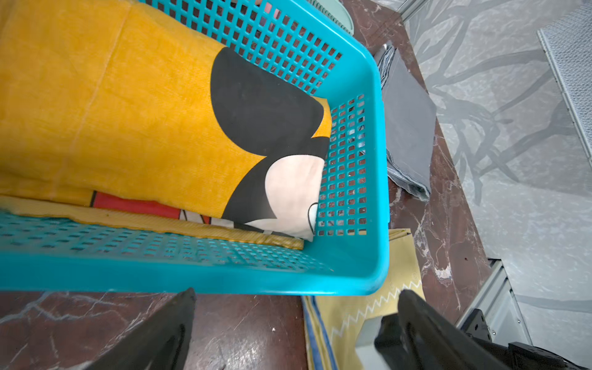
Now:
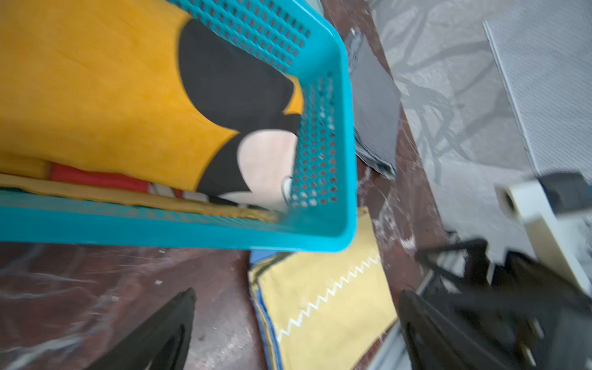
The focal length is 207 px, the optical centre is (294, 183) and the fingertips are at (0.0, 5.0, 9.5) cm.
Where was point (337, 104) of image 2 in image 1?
[369, 127]
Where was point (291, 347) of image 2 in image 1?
out of view
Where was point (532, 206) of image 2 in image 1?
out of view
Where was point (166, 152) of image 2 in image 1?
[196, 179]
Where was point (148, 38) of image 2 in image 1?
[185, 71]
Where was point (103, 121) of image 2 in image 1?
[142, 152]
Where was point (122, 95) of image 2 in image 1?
[160, 126]
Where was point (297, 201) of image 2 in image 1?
[323, 229]
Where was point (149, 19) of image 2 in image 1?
[186, 54]
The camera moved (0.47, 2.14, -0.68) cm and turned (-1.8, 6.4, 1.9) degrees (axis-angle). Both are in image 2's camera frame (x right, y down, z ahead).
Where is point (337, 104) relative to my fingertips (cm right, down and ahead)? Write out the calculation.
Match in image 1: (369, 127)
Lens distortion: small
Corrected for the turn = (369, 127) rotated by (1.8, -6.4, -1.9) degrees = (342, 120)
Parallax in y = 120 - 104 = 16 px
Pixels from centre = 120 - 183 = -63 px
Depth = (focal length · move down - pixels from centre · move ahead) / parallax = (207 · 2.14 - (-63) · (-0.68)) / 16 = (442.98 - 42.84) / 16 = 400.14 / 16 = 25.0 cm
Right of the camera ≈ 5.2 cm
Down from the camera ≈ -9.0 cm
From the fingertips = (right, down, depth) - fingertips = (5.2, -9.0, 25.0) - (0.0, 5.0, 9.5) = (5.2, -14.0, 15.5) cm
Is that point where the fingertips would close? no
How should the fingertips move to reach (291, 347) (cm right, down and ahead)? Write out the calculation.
Match in image 1: out of view, so can't triangulate
Estimated depth ≈ 24.3 cm
Right of the camera ≈ -0.4 cm
Down from the camera ≈ 18.0 cm
From the fingertips = (right, down, depth) - fingertips = (-0.4, 18.0, 24.3) - (0.0, 5.0, 9.5) = (-0.4, 13.0, 14.8) cm
Is that point where the fingertips would close? no
